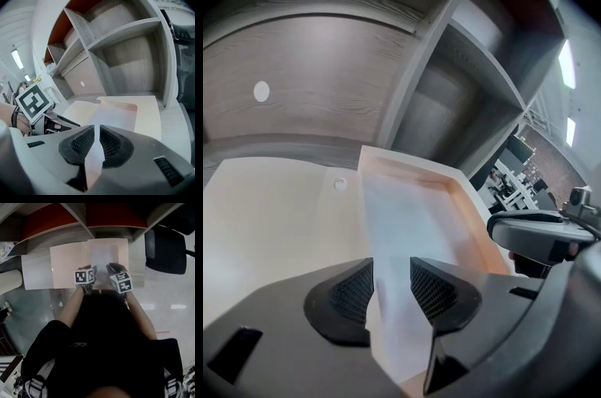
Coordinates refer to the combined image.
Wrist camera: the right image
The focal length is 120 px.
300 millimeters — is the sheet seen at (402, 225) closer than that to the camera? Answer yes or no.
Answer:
Yes
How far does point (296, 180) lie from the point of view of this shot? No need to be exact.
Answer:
14 centimeters.
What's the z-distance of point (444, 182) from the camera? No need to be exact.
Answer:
25 centimeters from the camera.
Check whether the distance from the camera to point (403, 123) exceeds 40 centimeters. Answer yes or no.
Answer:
No
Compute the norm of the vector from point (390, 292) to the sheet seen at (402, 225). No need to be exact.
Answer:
They're about 10 centimeters apart.
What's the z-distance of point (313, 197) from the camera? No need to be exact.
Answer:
Its depth is about 14 centimeters.
